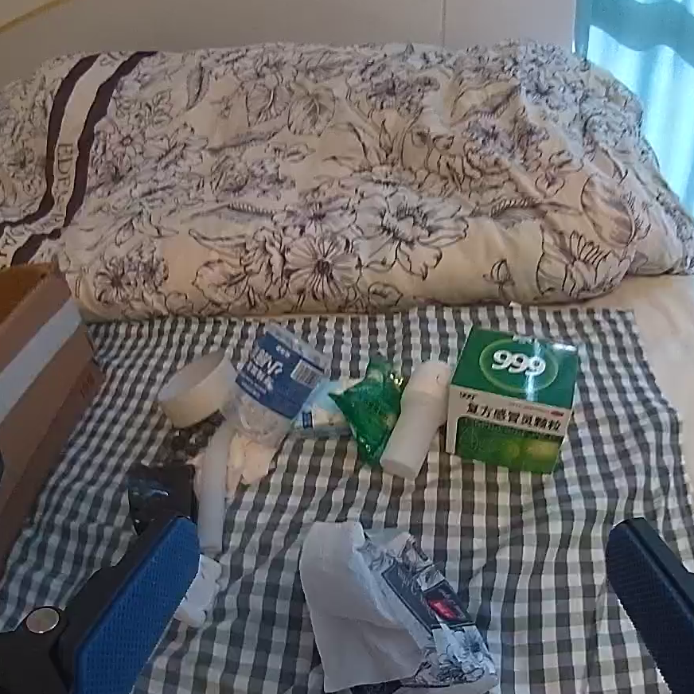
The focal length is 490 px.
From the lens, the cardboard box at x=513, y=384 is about 35 centimeters away.
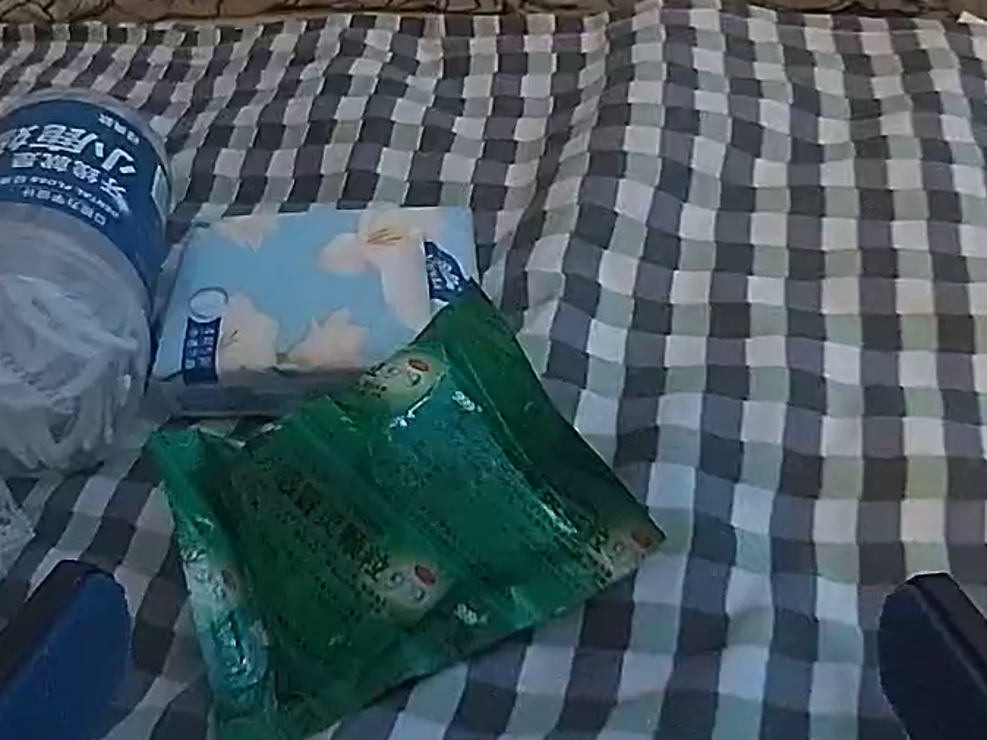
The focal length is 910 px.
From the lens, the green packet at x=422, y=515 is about 16 centimeters away.
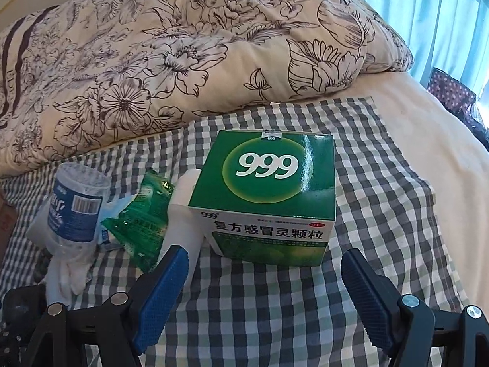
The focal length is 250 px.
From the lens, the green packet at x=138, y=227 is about 19 centimeters away.
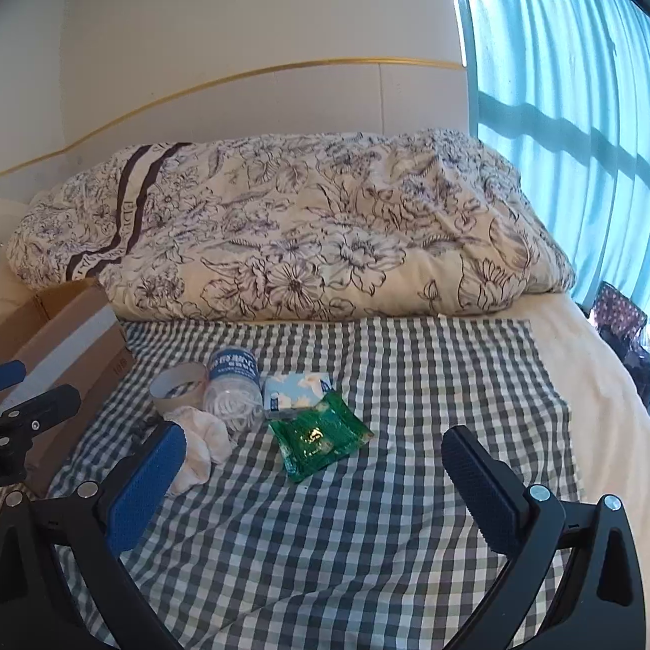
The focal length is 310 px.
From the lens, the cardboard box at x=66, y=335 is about 29 centimeters away.
